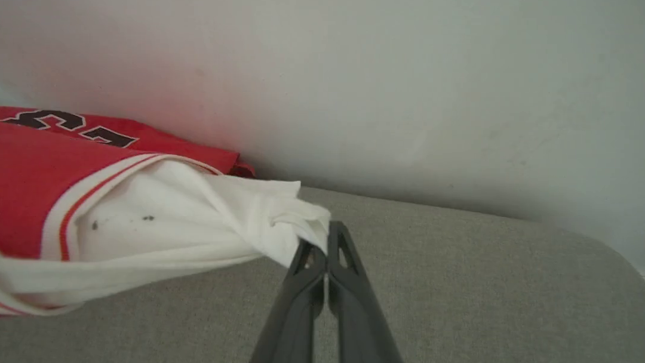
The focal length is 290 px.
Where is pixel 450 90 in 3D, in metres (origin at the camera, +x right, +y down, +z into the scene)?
(0.101, -0.072, 0.233)

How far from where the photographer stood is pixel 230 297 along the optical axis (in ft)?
0.711

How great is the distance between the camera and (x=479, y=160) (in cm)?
31.1

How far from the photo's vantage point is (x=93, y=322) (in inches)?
8.03

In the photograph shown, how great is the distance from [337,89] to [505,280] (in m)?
0.208

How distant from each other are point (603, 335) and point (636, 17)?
0.229 m

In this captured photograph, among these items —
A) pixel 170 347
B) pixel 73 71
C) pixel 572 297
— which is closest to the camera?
pixel 170 347

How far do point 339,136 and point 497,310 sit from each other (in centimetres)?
20.7

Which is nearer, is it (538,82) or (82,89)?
(538,82)

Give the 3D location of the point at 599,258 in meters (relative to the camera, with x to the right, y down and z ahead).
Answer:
(0.252, 0.069, 0.254)

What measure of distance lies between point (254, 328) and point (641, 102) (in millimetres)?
334

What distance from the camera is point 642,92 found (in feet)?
0.670

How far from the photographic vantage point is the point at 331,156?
345 mm

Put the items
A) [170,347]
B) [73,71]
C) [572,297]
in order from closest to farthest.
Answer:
[170,347]
[572,297]
[73,71]

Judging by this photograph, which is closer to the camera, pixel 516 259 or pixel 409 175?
pixel 516 259

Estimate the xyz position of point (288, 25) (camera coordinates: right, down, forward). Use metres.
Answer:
(-0.023, -0.106, 0.202)

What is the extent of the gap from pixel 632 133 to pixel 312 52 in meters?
0.279

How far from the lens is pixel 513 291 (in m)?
0.229

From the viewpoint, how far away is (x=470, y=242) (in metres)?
0.249

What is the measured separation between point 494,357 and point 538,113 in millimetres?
195

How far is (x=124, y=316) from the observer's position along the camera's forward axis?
0.207m

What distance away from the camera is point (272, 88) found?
260mm

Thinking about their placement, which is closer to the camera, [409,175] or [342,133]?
[342,133]
